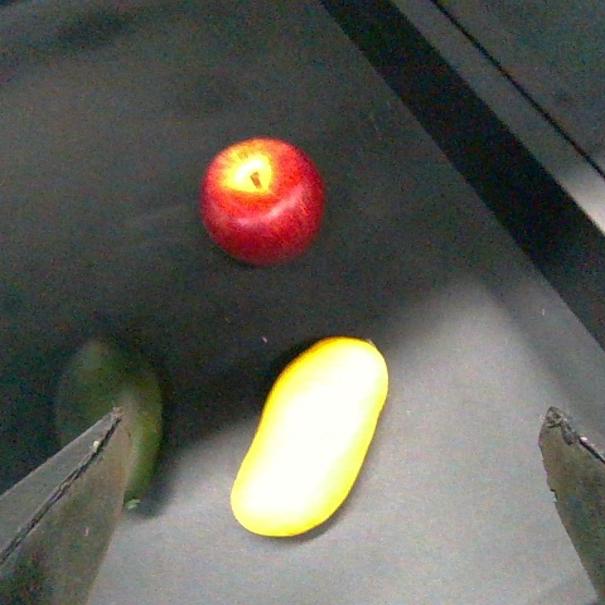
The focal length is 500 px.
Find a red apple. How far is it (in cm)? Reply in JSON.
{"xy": [260, 199], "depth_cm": 30.4}
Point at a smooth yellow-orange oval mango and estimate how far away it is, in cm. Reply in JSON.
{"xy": [314, 434], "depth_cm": 26.1}
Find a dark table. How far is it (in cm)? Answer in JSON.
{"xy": [8, 189], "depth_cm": 39.4}
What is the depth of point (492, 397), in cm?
30.4
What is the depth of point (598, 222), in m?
0.281
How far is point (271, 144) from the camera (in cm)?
31.9
